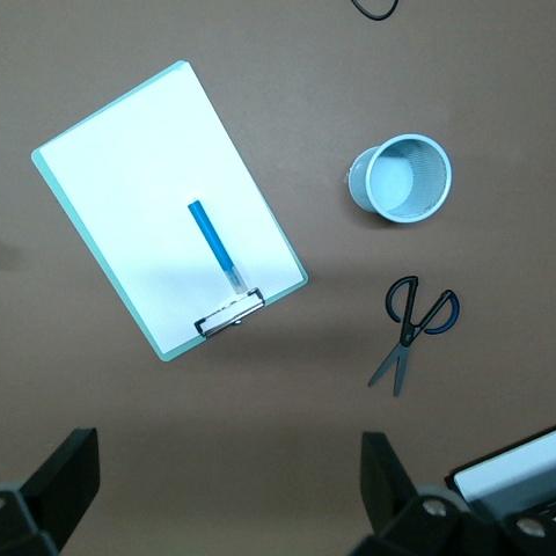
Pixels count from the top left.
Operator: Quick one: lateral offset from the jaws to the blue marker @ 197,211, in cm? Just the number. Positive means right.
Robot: -7
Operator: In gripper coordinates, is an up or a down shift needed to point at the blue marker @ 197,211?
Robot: up
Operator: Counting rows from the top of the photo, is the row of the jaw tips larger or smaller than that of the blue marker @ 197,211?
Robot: larger
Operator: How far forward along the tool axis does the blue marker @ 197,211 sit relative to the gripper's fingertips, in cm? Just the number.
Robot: 40
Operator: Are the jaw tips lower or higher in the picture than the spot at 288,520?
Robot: higher
